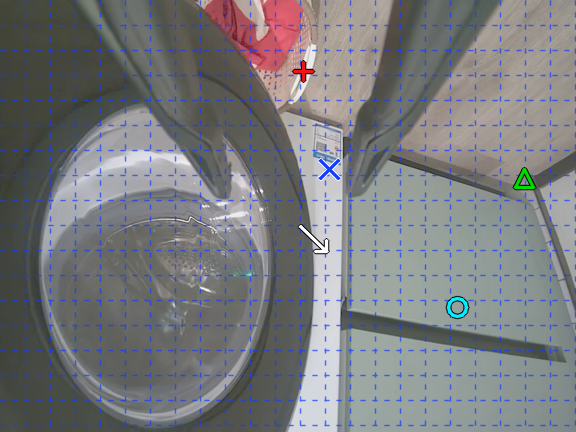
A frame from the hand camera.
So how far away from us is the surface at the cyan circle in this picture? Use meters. The surface at the cyan circle sits about 0.583 metres away.
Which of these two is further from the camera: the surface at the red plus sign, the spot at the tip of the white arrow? The spot at the tip of the white arrow sits farther back.
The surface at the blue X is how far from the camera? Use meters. It's about 0.665 metres away.
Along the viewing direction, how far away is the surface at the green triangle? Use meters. Around 0.907 metres.
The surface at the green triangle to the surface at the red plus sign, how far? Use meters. I'd say 0.828 metres.
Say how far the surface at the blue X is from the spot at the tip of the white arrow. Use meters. approx 0.203 metres
